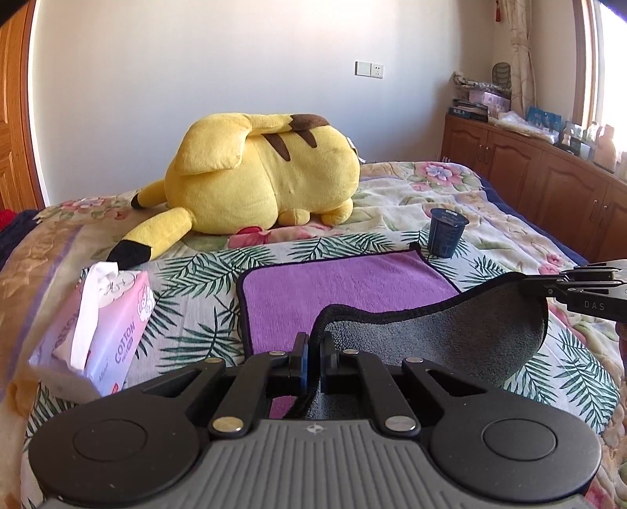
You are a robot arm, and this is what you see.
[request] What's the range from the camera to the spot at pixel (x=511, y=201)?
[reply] 124.9 cm
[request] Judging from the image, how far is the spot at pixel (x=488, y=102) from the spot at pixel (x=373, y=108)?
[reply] 70.4 cm
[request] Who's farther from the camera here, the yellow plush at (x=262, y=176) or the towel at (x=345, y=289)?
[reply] the yellow plush
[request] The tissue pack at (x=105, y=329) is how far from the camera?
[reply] 20.8 cm
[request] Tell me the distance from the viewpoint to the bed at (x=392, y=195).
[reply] 73.7 cm
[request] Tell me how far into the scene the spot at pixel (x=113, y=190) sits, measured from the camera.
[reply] 126.6 cm
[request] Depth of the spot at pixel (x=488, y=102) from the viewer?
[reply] 126.7 cm
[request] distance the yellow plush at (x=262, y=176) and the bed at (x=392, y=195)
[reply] 38.3 cm
